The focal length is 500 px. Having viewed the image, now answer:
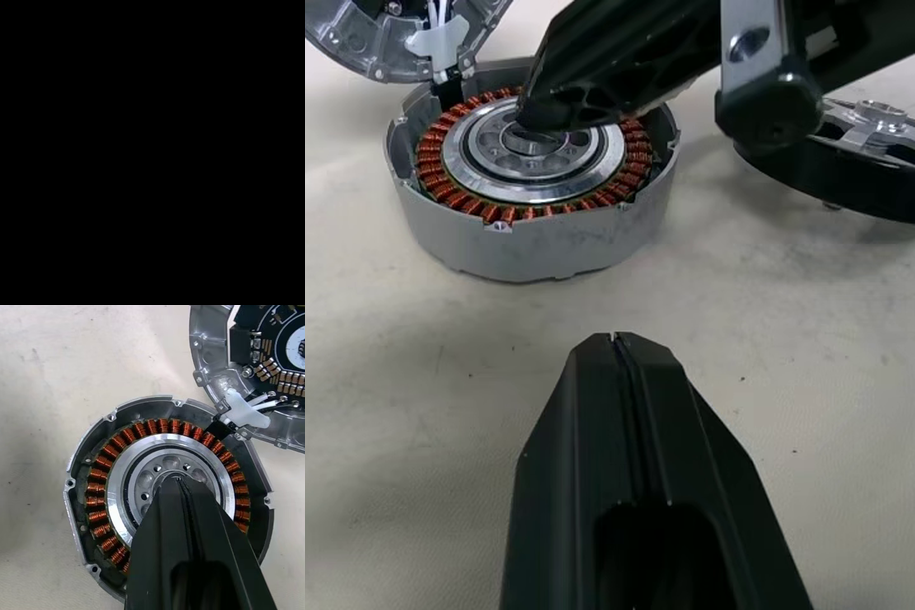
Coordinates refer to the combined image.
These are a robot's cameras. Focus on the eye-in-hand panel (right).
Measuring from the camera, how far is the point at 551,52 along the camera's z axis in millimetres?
131

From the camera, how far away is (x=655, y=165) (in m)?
0.166

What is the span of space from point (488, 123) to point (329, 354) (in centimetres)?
9.0

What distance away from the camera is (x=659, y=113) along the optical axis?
0.555 feet

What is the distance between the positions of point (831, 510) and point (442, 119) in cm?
16.2

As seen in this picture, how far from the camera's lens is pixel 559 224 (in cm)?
13.3

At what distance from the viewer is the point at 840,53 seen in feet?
0.365

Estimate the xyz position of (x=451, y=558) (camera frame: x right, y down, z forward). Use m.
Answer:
(-0.034, 0.055, 0.106)

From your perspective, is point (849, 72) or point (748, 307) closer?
point (849, 72)

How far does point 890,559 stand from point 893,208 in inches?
3.60

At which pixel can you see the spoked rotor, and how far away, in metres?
(876, 172), 0.146 metres

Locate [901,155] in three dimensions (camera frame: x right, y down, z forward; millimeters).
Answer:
(90, -46, 163)

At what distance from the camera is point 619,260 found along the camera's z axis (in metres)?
0.157

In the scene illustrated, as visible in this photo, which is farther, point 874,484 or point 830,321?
point 830,321

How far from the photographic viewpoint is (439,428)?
12.3cm

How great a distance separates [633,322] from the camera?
0.488 ft

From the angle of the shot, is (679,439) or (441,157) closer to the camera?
(679,439)

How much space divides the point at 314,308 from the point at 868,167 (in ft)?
0.540
